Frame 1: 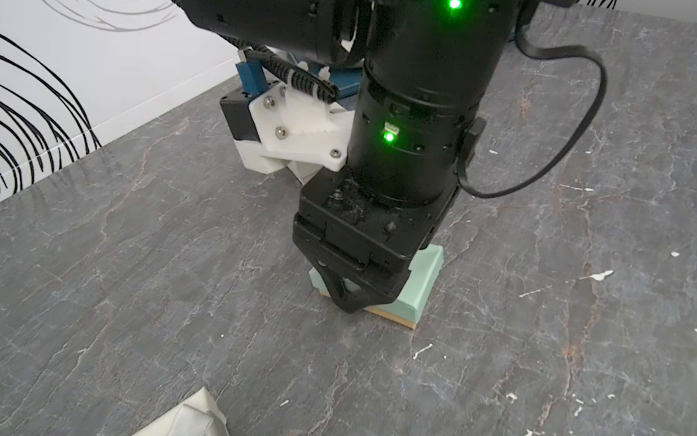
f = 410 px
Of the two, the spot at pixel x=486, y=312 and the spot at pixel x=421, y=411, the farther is the spot at pixel x=486, y=312.
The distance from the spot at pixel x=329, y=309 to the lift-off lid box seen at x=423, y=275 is 7 centimeters.
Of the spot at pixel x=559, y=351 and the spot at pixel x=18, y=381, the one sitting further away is the spot at pixel x=18, y=381.
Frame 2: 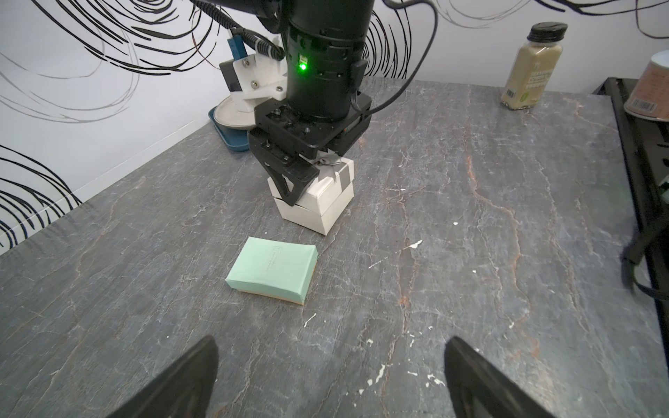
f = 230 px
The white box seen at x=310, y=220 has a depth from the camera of 28 centimeters.
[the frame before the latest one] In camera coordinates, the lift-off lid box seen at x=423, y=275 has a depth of 27 centimeters.
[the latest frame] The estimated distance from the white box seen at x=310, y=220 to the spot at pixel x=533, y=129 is 37 centimeters.
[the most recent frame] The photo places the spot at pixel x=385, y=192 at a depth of 32 centimeters.
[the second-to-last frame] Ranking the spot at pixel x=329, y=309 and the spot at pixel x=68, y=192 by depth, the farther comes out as the spot at pixel x=68, y=192.
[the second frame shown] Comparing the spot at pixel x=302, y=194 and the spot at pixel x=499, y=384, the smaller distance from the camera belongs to the spot at pixel x=499, y=384.
